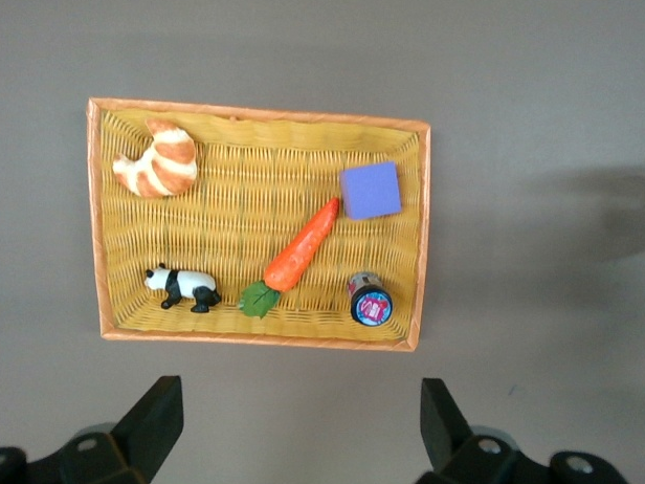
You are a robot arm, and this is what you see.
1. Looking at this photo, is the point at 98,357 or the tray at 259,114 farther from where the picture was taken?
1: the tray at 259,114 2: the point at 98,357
2: the point at 98,357
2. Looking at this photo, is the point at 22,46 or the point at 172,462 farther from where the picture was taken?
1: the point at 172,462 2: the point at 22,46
1: the point at 172,462
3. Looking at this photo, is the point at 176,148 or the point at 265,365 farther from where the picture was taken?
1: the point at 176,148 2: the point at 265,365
2: the point at 265,365
